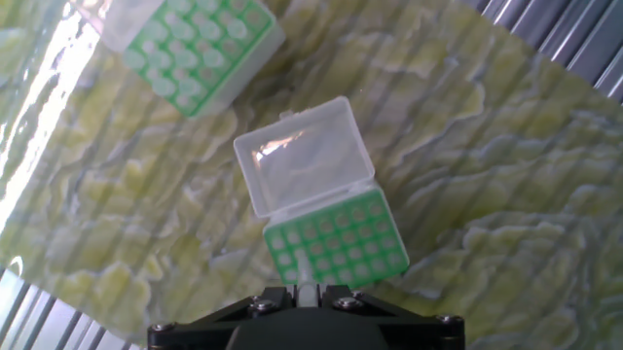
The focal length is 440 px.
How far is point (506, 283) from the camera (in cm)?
56.3
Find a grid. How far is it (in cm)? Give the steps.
Position in the image: (347, 237)
Edge pixels: (278, 270), (395, 228)
Size in pixels = √((395 - 278)² + (270 - 228)²) = 124 px
True size ≈ 12.2 cm
Depth = focal length × true size / size in pixels = 440 × 12.2 / 124 = 43.3 cm
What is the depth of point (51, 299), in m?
0.610
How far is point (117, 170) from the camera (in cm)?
56.7
